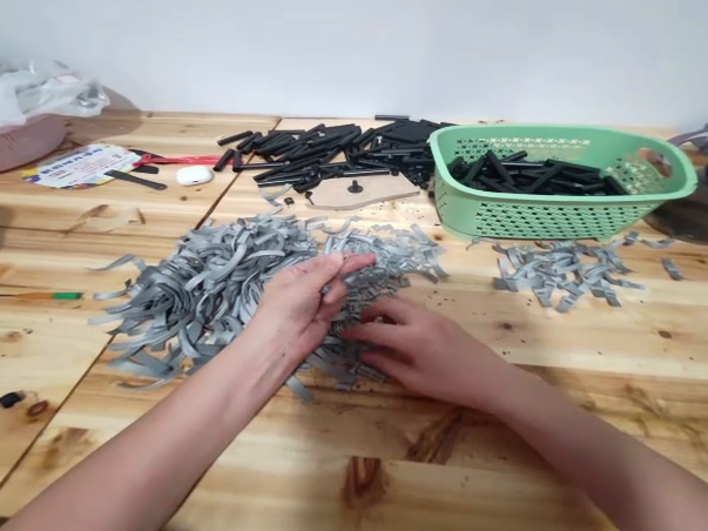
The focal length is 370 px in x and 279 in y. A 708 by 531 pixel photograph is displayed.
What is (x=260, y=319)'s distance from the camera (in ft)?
0.97

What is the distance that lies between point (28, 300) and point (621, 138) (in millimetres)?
753

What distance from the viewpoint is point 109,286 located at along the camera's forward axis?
0.43m

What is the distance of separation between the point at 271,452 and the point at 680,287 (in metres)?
0.46

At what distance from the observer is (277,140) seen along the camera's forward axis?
2.078 ft

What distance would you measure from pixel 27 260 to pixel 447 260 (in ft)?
1.68

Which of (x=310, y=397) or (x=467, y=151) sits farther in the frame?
(x=467, y=151)

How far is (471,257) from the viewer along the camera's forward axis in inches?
17.34

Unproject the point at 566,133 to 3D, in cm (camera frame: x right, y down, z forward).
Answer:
(28.9, -23.5, 45.3)

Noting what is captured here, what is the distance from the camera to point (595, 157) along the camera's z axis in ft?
1.56

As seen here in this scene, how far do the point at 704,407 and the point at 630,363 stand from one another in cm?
6.0

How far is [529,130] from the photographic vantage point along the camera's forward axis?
0.45m

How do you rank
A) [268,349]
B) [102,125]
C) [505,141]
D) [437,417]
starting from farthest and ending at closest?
1. [102,125]
2. [505,141]
3. [437,417]
4. [268,349]

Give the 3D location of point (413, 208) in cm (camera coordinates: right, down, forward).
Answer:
(8.6, -10.8, 50.9)

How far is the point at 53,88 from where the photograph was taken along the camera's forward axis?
1.740 feet

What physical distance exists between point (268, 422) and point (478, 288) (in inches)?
10.17

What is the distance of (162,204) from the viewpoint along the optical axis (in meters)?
0.53

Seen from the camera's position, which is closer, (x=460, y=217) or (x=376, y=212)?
(x=460, y=217)

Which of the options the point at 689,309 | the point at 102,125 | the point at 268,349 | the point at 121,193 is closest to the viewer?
the point at 268,349

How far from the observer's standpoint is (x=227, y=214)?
0.51 m

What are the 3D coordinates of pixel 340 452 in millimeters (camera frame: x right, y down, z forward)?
(-9, 184, 320)

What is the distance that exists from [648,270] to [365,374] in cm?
36.3

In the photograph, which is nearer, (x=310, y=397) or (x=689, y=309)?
(x=310, y=397)
